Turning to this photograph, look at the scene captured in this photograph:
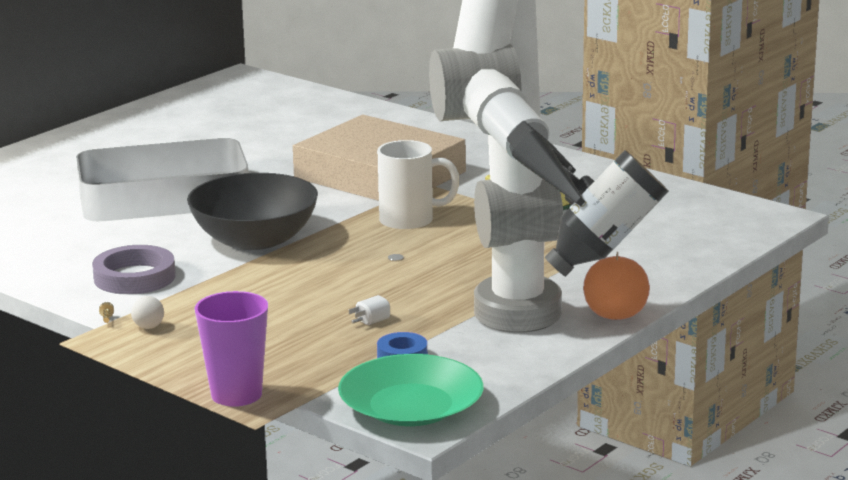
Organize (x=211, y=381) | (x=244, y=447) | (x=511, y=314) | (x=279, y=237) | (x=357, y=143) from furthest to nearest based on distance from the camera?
(x=244, y=447) → (x=357, y=143) → (x=279, y=237) → (x=511, y=314) → (x=211, y=381)

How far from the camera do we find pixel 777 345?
13.477 ft

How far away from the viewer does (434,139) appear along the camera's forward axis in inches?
111.17

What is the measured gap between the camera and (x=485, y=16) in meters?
2.214

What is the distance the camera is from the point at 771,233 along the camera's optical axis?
8.591 ft

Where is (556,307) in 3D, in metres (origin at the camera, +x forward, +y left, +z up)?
(2.361, -0.159, -0.081)

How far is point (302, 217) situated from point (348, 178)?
218mm

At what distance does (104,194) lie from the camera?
8.788 ft

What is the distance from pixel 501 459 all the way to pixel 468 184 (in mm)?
1295

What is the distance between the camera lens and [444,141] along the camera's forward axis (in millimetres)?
2815

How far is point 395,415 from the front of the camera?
2155 millimetres

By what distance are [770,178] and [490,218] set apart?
1723 mm

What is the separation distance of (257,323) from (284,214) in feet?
1.730

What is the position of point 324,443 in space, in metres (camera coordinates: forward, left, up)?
(4.053, 0.205, -0.420)

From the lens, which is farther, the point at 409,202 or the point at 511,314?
the point at 409,202

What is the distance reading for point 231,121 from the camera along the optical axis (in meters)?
3.062

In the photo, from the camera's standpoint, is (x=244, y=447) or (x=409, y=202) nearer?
(x=409, y=202)
